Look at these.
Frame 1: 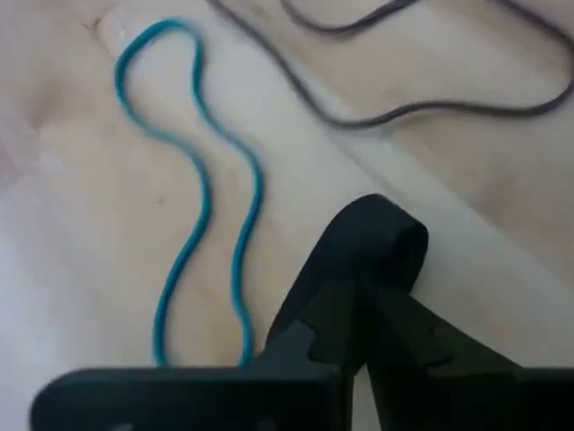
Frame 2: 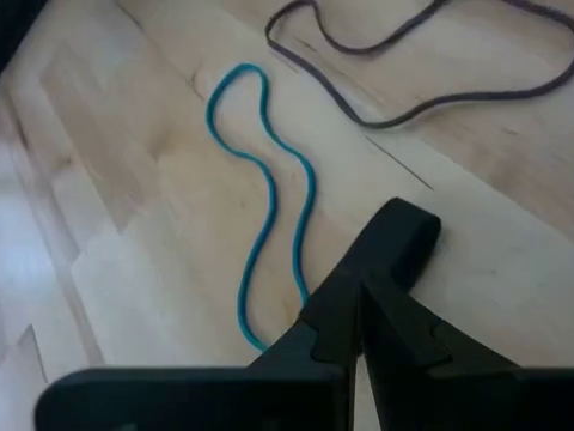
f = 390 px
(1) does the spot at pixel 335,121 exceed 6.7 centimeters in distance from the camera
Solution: yes
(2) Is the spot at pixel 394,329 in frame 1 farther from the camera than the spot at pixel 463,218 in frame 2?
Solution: no
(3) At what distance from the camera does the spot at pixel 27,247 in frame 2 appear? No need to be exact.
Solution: 28 centimeters
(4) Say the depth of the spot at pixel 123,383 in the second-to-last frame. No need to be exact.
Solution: 4 centimeters
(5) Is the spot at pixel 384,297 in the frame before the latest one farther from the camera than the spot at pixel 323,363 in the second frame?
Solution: yes
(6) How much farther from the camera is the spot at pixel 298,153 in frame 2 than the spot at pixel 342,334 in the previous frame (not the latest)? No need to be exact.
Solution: 10 centimeters
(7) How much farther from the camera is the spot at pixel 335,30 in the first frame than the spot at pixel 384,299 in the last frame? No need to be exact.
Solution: 5 centimeters
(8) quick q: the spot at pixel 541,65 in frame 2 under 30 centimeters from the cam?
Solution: yes
